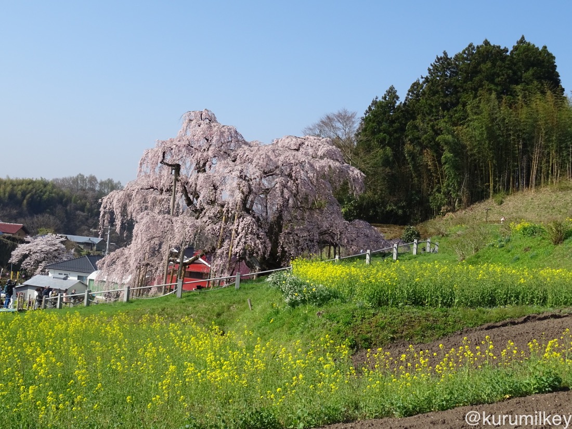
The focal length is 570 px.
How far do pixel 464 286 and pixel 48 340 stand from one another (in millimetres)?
8157

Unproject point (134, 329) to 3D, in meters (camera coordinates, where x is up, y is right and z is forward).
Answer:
(-2.48, -3.26, 12.28)

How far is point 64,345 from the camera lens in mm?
10289

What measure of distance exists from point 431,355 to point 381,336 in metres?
1.24

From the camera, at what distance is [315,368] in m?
7.61

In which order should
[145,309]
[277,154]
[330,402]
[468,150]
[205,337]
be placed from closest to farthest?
1. [330,402]
2. [205,337]
3. [145,309]
4. [277,154]
5. [468,150]

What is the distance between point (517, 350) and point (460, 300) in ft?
9.63

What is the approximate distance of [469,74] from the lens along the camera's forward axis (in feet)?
132

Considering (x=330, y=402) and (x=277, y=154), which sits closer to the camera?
(x=330, y=402)

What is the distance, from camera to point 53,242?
177 ft

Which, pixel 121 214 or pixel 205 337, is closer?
pixel 205 337

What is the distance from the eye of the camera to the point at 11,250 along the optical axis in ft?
184

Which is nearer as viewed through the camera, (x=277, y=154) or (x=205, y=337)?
(x=205, y=337)

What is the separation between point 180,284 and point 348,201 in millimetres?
19379

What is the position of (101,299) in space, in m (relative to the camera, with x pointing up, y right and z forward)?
(-3.59, -7.82, 24.25)

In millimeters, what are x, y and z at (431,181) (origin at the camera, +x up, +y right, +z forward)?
(2189, 9747, 38219)

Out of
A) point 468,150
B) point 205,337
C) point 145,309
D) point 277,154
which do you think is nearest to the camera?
point 205,337

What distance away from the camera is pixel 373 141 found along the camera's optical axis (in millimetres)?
39281

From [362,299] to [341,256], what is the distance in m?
12.3

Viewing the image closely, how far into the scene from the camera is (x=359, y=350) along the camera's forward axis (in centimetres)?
949

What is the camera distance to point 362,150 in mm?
38250

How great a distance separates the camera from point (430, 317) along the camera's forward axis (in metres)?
10.1

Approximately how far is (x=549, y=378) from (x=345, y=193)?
2338cm
